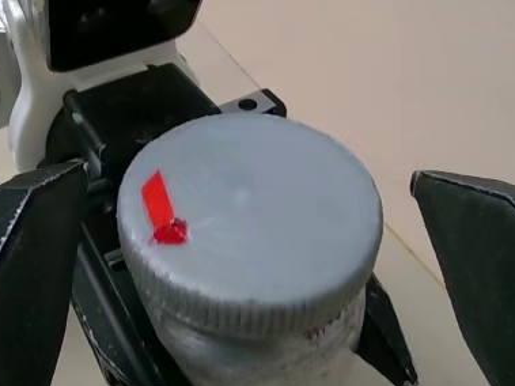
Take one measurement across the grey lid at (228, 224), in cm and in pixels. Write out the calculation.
Actual size ≈ 4.6 cm
Edges: (118, 224), (381, 224)
Apparent size = 381 - 118 = 263 px
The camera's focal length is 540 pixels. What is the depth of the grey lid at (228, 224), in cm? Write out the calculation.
Depth = focal length · actual size / apparent size = 540 · 4.6 / 263 = 9.4 cm
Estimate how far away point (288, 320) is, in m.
0.081
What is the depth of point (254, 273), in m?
0.085
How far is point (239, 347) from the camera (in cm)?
8.6
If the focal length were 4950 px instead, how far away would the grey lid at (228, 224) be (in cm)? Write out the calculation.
Depth = focal length · actual size / apparent size = 4950 · 4.6 / 263 = 86.6 cm
